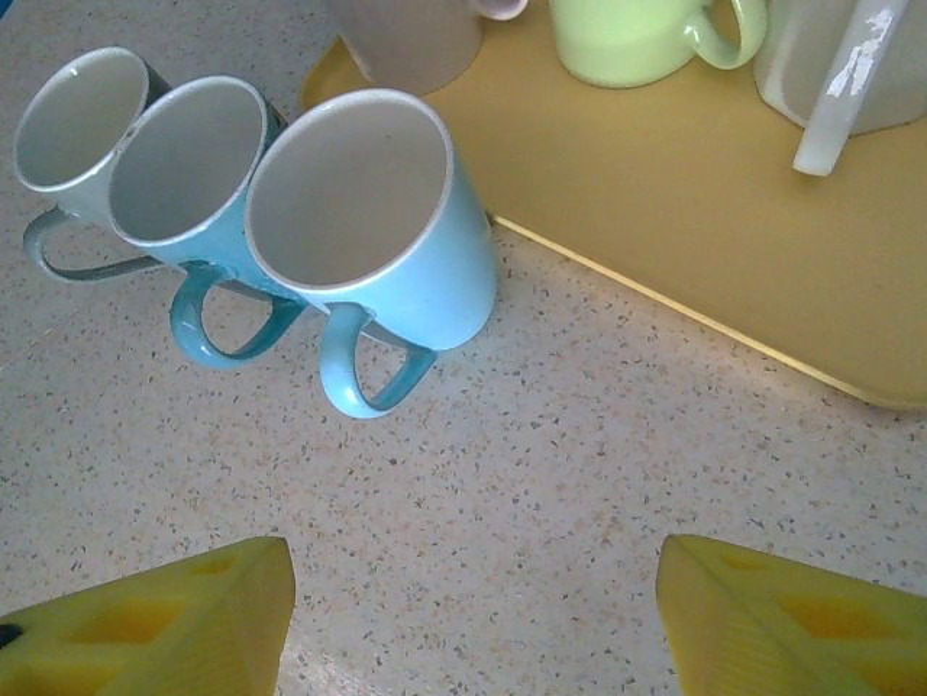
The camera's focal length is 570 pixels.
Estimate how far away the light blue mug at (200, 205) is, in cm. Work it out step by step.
Real span: about 12.5 cm
Opposite edges: (187, 83), (219, 366)
Apparent span = sqrt((219 - 187)^2 + (366 - 83)^2) = 285 px
Distance = focal length * real span / apparent span = 570 * 12.5 / 285 = 25.0 cm
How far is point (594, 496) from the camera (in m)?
0.241
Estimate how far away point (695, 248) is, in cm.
25.8
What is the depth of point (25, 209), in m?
0.428
